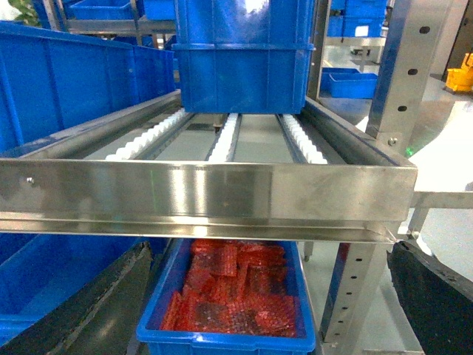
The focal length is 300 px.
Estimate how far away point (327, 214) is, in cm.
34.2
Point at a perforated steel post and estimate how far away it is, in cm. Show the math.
Pixel: (398, 74)
Opposite edges: (381, 61), (428, 76)
Size in pixels = √((428 - 381)² + (76 - 61)²) = 49 px
Real size ≈ 6.4 cm
Distance from the camera = focal length × real size / size in pixels = 300 × 6.4 / 49 = 39.2 cm
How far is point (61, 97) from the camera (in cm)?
50.3
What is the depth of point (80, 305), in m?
0.07
